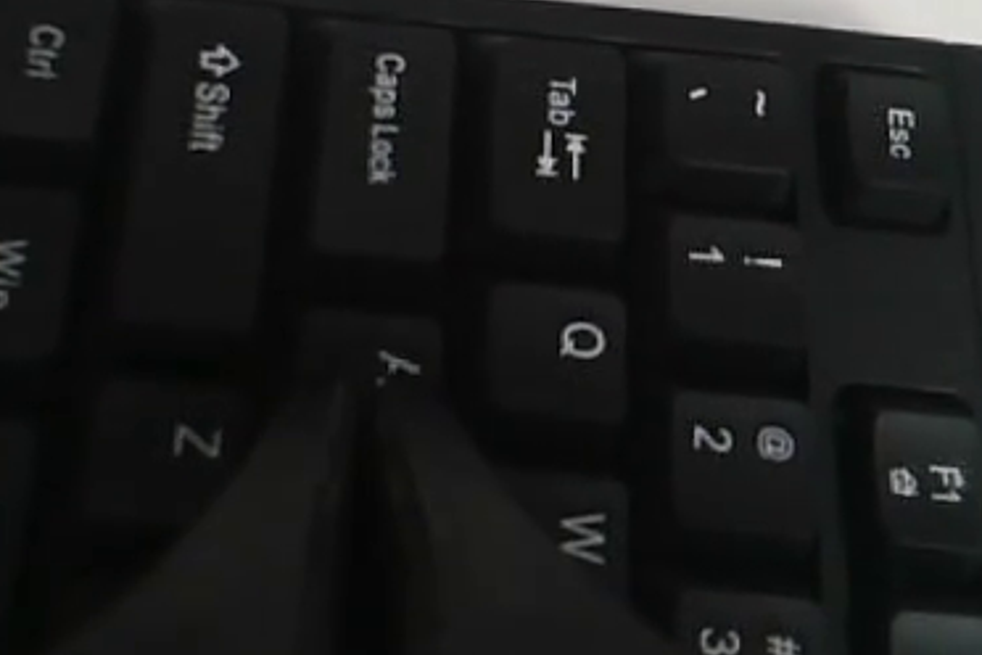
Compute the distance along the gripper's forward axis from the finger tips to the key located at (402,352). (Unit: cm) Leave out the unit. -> 1.6
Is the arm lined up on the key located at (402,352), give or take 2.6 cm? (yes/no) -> yes
